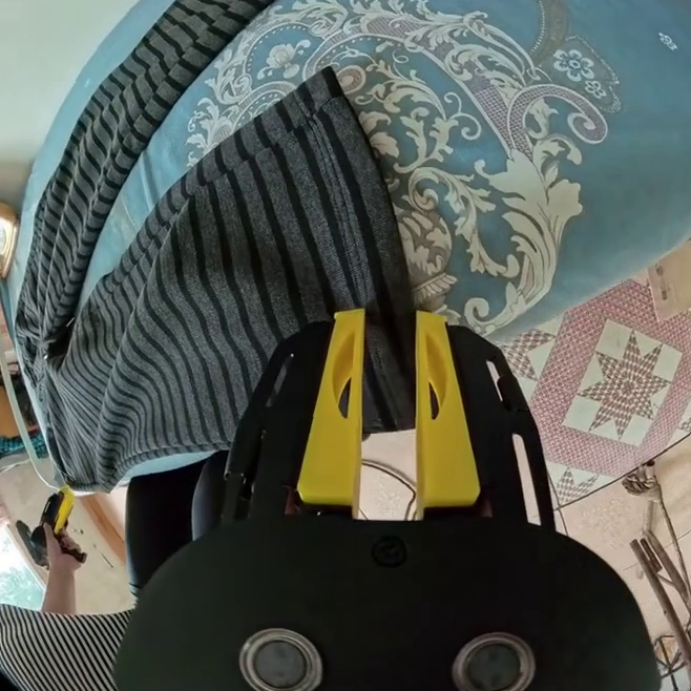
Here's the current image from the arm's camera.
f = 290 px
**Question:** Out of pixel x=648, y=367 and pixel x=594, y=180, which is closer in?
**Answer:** Pixel x=594, y=180

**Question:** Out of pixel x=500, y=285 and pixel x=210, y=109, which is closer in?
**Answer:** Pixel x=500, y=285

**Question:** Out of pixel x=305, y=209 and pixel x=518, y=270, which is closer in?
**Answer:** Pixel x=518, y=270

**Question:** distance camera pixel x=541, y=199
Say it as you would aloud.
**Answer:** One hundred seventy-four millimetres

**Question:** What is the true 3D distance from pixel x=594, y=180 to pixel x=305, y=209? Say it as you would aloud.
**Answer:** Two hundred forty-one millimetres

